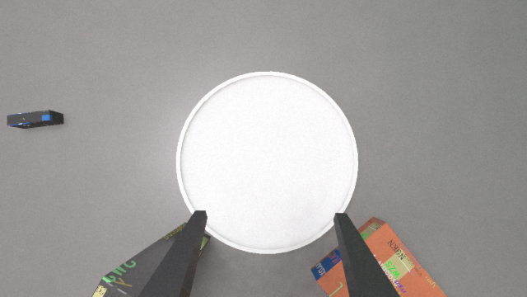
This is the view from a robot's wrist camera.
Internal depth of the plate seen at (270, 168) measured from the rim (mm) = 14
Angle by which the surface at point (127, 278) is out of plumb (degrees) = 0
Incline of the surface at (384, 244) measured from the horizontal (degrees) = 0
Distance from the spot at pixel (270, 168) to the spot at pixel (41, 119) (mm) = 300
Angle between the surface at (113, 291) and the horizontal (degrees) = 1
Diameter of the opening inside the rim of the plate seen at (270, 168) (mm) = 223
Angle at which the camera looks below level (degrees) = 85
